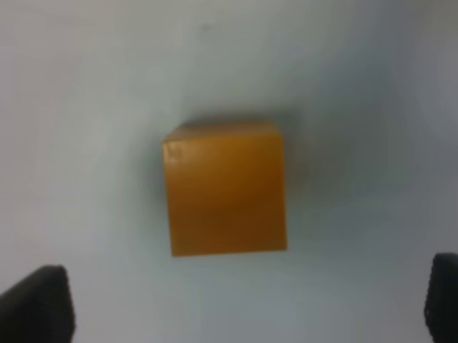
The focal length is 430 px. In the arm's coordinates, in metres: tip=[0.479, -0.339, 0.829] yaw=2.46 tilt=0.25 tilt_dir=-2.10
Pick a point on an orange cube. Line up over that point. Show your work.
Orange cube: pixel (225, 189)
Going straight down, the gripper lands at: (238, 250)
Offset right in the picture ≈ -0.005 m
Offset up in the picture ≈ 0.020 m
Picture right, in the arm's axes = (cos(yaw), sin(yaw)) = (cos(2.46), sin(2.46)) = (-0.777, 0.630)
Picture up, in the arm's axes = (-sin(yaw), cos(yaw)) = (-0.630, -0.777)
Move = offset right · picture right + offset up · picture up = -0.005 · (-0.777, 0.630) + 0.020 · (-0.630, -0.777) = (-0.009, -0.019) m
Goal = tip + move = (0.479, -0.339) + (-0.009, -0.019) = (0.470, -0.358) m
Distance to move = √((-0.009)² + (-0.019)²) = 0.021 m
Lined up to begin with (within 0.02 m)? 0.021 ≥ 0.02, so no
